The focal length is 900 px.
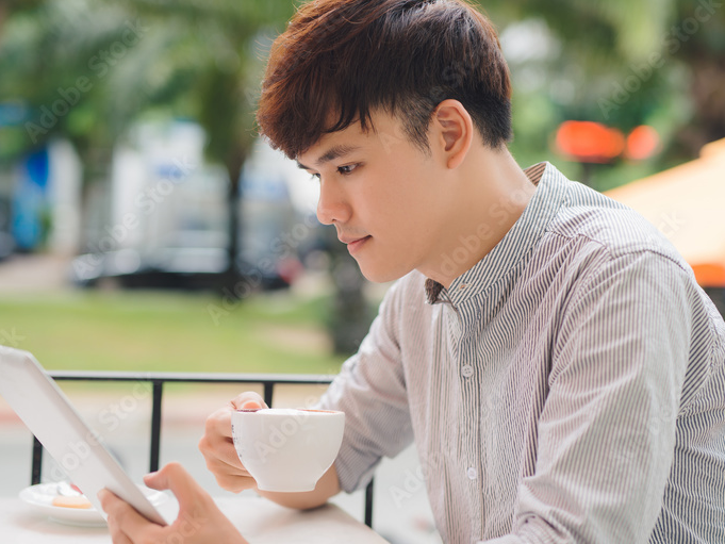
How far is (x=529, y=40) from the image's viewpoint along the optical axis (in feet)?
46.5

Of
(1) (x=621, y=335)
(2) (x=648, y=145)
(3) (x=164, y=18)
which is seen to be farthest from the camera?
(2) (x=648, y=145)

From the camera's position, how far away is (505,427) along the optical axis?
1.34 m

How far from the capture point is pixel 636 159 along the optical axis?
16043 millimetres

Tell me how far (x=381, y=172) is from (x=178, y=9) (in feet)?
30.4

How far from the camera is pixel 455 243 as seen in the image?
138 centimetres

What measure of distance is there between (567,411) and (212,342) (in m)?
13.0

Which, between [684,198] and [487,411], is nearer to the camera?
[487,411]

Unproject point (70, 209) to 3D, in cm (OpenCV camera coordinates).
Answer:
(-967, -208, 2993)

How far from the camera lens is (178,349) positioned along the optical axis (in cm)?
1313

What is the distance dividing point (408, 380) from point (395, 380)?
0.27 ft

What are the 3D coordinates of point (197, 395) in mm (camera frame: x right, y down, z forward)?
(-1935, 1448, 10608)

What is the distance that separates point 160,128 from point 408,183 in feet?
78.5

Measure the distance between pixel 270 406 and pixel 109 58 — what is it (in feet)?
37.5

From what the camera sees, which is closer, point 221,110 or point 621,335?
point 621,335

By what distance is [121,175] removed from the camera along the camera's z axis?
2968 cm

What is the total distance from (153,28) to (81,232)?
15895 millimetres

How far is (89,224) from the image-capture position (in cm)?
2942

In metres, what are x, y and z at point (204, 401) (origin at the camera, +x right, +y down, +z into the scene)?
(-1.74, 1.43, 9.98)

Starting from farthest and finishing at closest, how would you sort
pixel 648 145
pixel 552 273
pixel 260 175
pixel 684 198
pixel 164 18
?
pixel 260 175
pixel 648 145
pixel 164 18
pixel 684 198
pixel 552 273

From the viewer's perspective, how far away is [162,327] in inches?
587

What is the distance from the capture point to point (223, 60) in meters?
11.2

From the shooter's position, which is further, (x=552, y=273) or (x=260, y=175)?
(x=260, y=175)
